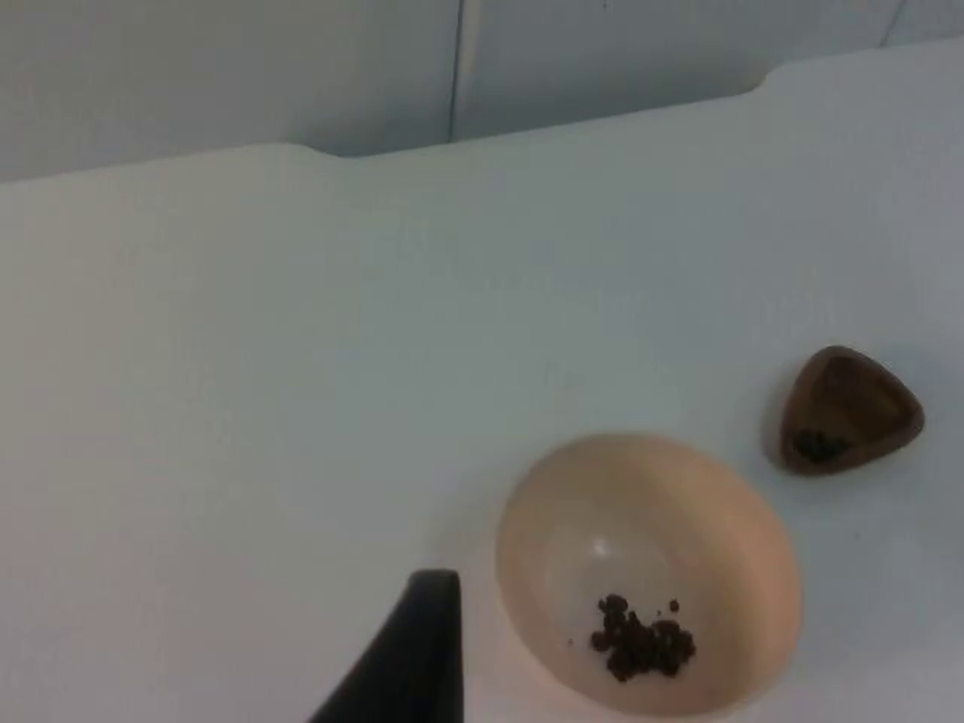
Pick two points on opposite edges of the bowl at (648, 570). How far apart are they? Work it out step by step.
True span ≈ 14.1 cm
Edges: (496, 576), (800, 576)
Apparent span = 800 − 496 = 304 px
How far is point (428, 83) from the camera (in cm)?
67.3
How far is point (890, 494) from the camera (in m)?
0.545
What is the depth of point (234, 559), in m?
0.478
